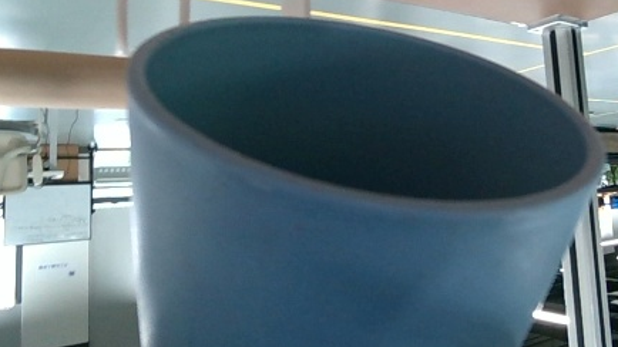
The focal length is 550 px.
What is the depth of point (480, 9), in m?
0.65
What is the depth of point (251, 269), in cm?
7.3
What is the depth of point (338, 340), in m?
0.08
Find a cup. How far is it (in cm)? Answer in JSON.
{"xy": [360, 196], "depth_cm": 6.7}
